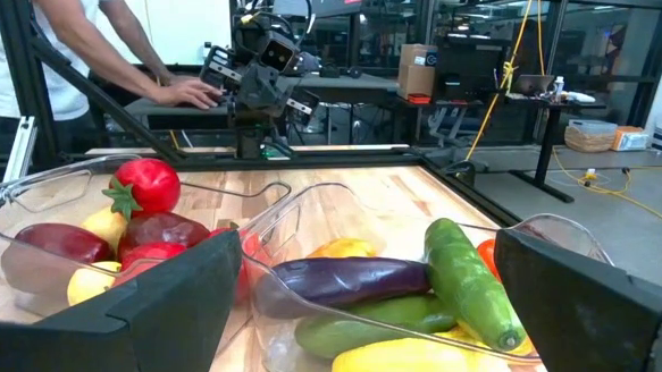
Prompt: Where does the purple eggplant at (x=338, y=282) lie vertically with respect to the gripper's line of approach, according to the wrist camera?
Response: 4.3 inches down

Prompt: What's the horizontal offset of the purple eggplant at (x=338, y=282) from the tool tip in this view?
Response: 0.4 inches to the left

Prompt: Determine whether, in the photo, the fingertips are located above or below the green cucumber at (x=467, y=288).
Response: above

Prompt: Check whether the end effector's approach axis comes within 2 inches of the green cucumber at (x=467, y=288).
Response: nope

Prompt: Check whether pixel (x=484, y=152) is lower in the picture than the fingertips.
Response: nope

